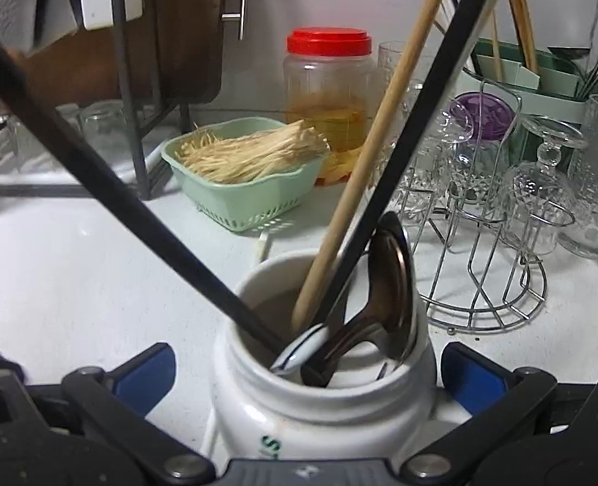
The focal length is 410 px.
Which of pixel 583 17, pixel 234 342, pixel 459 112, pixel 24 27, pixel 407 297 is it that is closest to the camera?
pixel 407 297

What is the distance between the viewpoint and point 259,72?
1.625ft

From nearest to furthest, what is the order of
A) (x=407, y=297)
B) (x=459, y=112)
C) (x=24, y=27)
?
(x=407, y=297)
(x=459, y=112)
(x=24, y=27)

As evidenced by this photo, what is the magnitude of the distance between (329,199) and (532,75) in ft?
0.84

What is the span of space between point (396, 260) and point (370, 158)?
0.04 m

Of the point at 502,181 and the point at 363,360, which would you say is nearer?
the point at 363,360

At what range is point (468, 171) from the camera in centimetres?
31.3

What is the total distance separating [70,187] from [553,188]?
1.632 ft

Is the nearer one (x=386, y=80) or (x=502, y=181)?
(x=502, y=181)

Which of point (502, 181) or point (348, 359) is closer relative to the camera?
point (348, 359)

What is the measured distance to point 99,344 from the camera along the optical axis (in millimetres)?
267

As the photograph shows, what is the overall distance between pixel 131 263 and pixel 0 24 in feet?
1.07

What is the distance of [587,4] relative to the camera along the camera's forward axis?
359 mm

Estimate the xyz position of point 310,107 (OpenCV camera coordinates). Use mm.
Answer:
(12, -142, 416)

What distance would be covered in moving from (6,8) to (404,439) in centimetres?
51.7

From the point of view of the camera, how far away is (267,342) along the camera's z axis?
0.386ft

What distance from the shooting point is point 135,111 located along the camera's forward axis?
370 mm

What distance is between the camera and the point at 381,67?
404 mm

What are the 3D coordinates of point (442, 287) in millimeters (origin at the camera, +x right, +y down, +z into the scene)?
(116, 36, 320)

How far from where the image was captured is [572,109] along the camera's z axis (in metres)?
0.35

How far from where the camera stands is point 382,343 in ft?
0.36

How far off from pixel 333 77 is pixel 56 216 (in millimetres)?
337

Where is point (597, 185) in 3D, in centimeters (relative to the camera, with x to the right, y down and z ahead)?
(27.2, -5.3, 30.1)
